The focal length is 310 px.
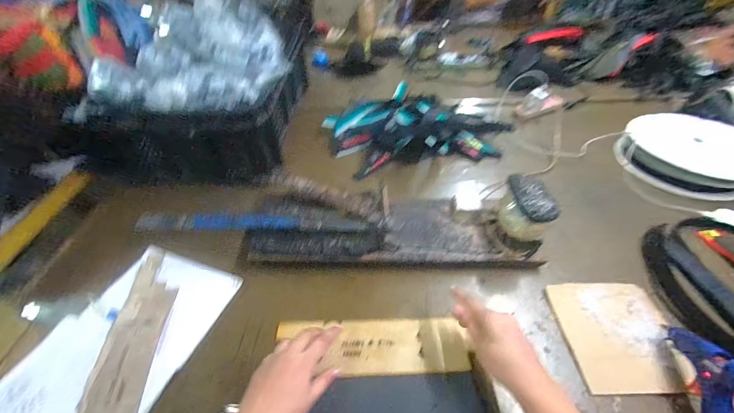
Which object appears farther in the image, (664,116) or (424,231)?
(664,116)

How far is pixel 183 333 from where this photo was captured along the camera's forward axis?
47.7cm

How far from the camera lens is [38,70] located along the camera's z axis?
672mm

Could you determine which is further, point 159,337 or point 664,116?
point 664,116

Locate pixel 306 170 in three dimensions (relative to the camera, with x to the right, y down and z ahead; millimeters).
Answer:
(-140, -83, 721)

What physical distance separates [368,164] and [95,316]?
0.586 m

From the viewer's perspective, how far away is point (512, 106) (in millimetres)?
912

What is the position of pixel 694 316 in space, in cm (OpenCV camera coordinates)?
(50.3, 16.9, 47.7)

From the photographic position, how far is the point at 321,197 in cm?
57.6

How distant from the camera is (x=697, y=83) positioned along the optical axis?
0.898 meters

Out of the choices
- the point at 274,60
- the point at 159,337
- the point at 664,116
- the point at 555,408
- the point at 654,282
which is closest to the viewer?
the point at 555,408

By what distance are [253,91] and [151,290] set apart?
436 millimetres

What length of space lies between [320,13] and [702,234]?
174.5 cm

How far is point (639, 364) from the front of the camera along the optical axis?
0.424m

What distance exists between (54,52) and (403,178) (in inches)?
33.41

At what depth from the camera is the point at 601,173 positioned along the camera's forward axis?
700 millimetres

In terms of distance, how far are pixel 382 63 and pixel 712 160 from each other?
0.981 metres

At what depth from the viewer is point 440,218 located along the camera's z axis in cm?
59.5

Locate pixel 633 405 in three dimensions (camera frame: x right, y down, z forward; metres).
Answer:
(0.340, 0.255, 0.397)

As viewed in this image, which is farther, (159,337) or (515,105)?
(515,105)

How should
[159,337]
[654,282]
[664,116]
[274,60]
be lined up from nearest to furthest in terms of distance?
[159,337], [654,282], [274,60], [664,116]

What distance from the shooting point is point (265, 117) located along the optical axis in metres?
0.633

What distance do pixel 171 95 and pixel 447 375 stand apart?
0.678 meters
